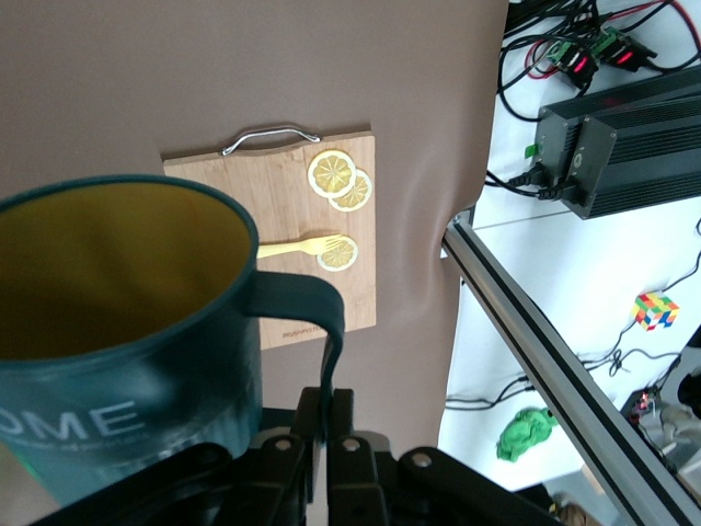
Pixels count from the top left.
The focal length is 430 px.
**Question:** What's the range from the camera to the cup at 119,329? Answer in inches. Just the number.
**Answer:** 7

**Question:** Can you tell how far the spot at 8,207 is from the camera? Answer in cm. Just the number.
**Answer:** 13

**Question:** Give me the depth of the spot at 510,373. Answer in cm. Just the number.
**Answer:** 96

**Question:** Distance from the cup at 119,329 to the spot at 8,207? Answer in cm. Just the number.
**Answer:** 6

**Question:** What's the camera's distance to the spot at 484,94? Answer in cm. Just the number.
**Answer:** 51

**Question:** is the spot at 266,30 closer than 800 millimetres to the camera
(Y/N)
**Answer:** Y

